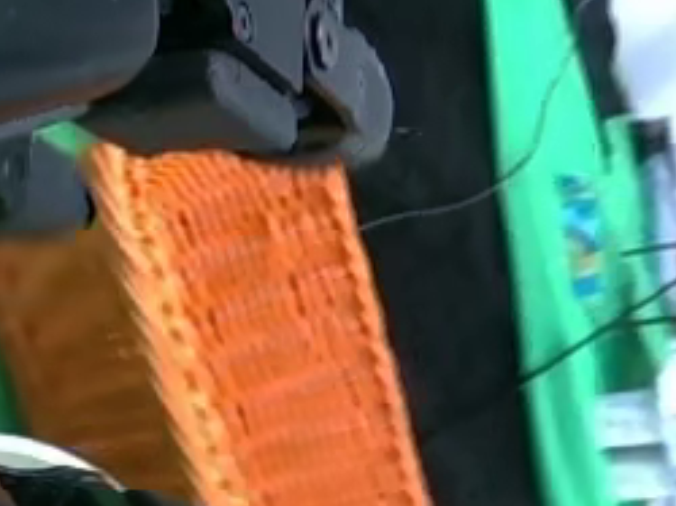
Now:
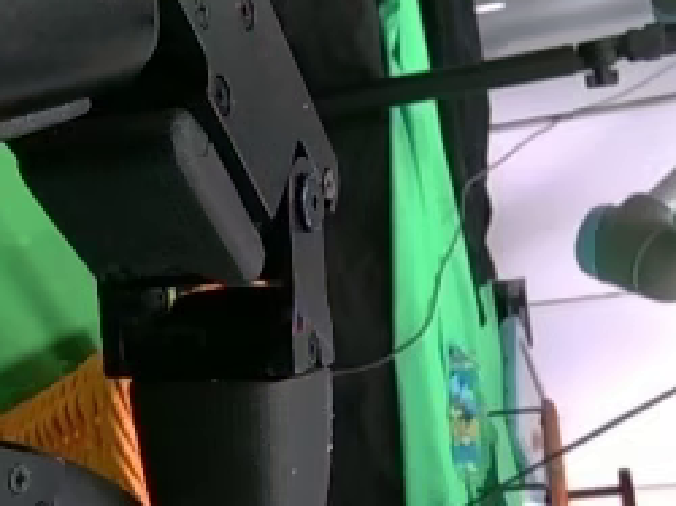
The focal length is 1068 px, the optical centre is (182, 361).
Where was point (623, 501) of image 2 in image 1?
out of view
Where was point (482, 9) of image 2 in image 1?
out of view
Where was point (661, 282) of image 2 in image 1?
out of view
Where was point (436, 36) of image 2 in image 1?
out of view
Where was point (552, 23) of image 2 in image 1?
out of view
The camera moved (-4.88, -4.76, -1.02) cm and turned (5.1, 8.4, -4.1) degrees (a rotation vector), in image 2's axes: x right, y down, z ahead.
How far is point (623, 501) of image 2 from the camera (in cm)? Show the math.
Same point in image 1: out of view, so can't triangulate
Estimated depth ≈ 122.8 cm
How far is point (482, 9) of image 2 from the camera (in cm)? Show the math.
Same point in image 1: out of view, so can't triangulate
Estimated depth ≈ 154.3 cm
